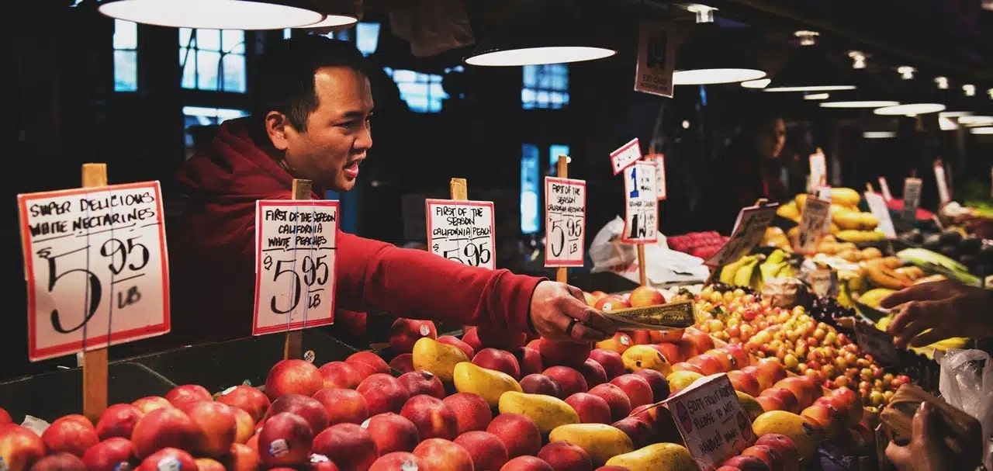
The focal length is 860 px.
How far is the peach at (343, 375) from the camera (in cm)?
217.0
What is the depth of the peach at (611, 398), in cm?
241.4
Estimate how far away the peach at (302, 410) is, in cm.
182.2
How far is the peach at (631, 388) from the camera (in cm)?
252.7
